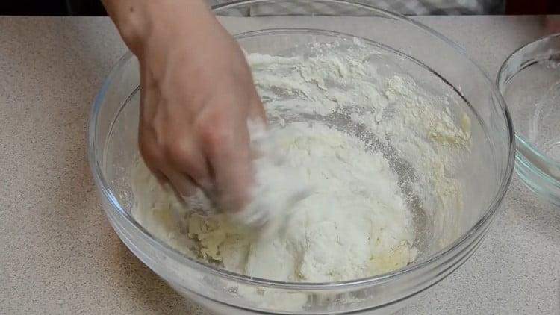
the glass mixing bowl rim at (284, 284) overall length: 27.0 centimeters
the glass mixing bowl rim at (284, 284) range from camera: 57.3 centimeters
